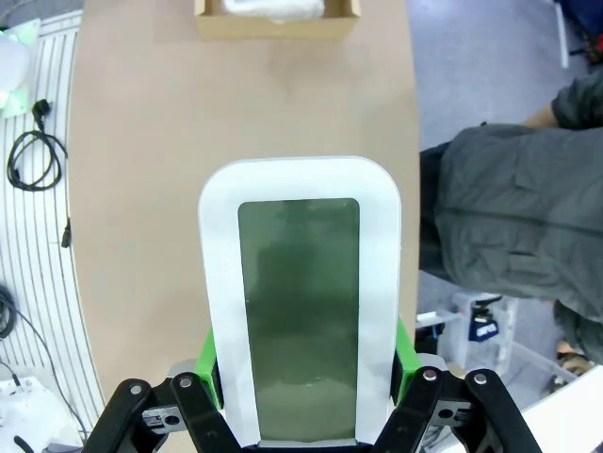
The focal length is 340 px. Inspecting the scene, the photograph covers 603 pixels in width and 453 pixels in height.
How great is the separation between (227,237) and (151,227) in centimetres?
45.7

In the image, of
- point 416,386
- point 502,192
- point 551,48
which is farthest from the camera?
point 551,48

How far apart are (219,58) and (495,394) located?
55.7 centimetres

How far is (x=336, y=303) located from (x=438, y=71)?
5.799 feet

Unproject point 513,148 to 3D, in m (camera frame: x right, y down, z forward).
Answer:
(0.387, -0.157, 0.533)

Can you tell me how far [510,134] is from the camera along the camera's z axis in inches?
22.56

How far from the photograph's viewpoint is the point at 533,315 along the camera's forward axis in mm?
1829

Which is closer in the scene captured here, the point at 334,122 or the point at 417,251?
the point at 334,122

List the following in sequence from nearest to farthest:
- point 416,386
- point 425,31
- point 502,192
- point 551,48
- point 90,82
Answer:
point 416,386, point 90,82, point 502,192, point 425,31, point 551,48

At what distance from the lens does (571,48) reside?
1663 millimetres

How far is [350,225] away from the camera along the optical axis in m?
0.104

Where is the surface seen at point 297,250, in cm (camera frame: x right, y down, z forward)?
(-0.1, 0.5, 10.5)

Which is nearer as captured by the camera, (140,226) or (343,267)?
(343,267)

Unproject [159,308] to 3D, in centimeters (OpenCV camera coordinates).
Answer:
(-23.2, 12.0, 52.4)

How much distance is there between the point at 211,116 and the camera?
0.502 meters

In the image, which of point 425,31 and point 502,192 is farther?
point 425,31

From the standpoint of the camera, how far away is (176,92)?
0.487m

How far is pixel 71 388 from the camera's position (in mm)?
636

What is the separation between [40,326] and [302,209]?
81.8 centimetres

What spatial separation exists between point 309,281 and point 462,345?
1.766 meters

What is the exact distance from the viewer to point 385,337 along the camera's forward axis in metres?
0.110

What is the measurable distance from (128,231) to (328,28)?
449mm

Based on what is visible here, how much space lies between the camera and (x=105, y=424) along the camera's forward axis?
3.14 inches
